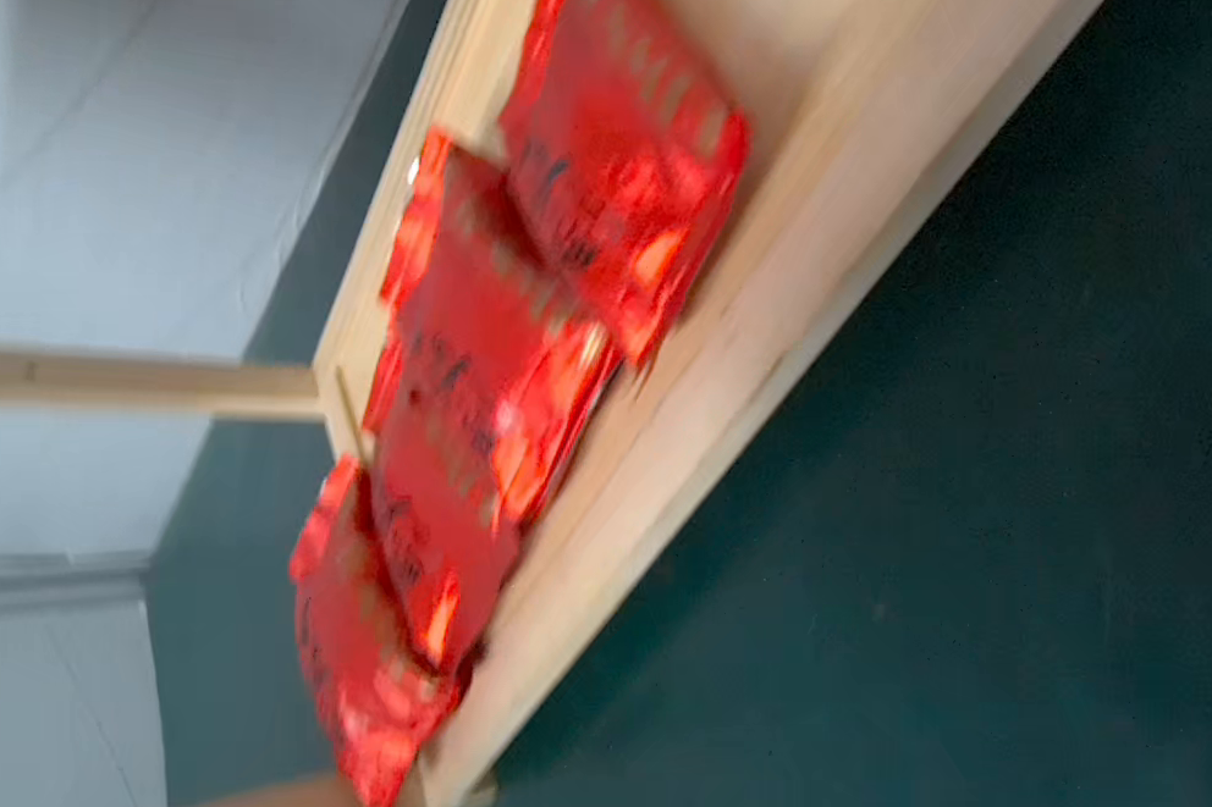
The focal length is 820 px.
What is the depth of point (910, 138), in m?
0.14
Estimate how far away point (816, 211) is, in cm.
15.3
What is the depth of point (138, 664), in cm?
67.7
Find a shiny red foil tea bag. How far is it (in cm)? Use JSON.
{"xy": [621, 119], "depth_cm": 16.0}
